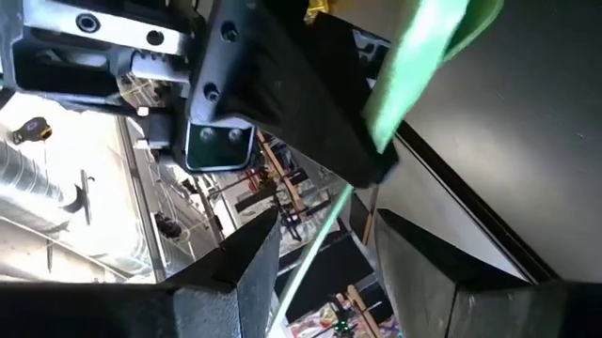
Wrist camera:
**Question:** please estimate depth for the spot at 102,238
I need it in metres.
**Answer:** 2.230 metres.

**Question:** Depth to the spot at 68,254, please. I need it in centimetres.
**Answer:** 218.0 centimetres.

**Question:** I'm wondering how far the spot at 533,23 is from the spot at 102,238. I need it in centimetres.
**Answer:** 266.2 centimetres.

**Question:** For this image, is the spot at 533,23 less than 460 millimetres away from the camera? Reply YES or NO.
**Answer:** YES.

